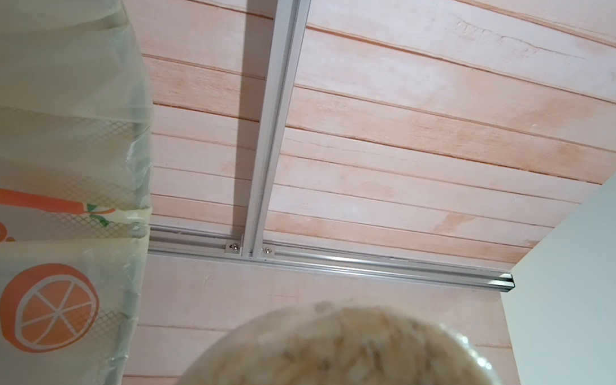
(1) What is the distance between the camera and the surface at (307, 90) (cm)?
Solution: approximately 48 cm
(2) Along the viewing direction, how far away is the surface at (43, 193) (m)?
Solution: approximately 0.24 m
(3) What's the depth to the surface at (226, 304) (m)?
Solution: approximately 0.68 m
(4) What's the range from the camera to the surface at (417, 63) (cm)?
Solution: approximately 45 cm
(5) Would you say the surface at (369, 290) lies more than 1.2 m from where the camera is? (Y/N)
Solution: N
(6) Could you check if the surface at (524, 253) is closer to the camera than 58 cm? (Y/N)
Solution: N
